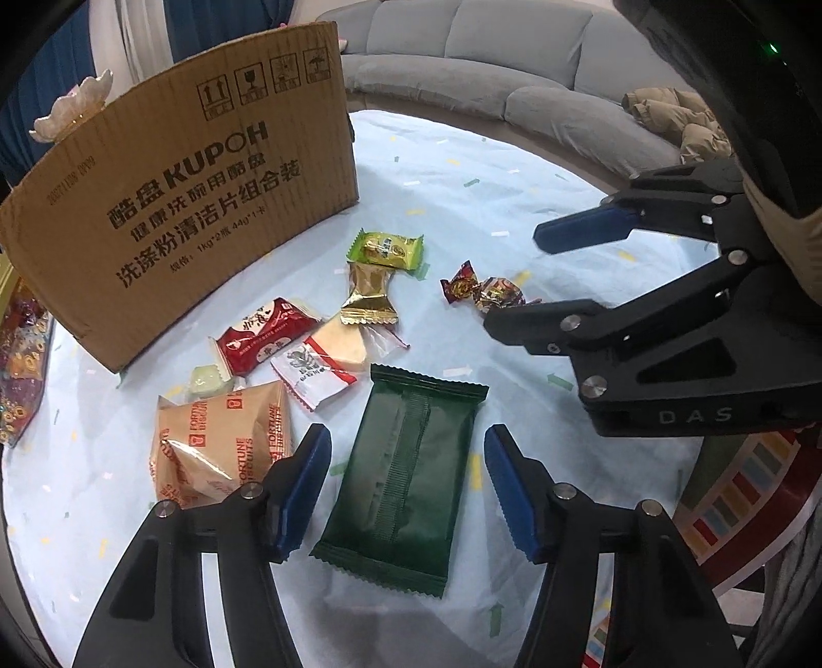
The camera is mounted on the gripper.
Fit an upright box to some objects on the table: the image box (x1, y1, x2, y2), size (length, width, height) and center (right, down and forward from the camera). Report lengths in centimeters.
- red candy wrapper: [210, 298, 321, 380]; [5.8, 2.4, 1.6]; [-7.7, 0.2, 15.5] cm

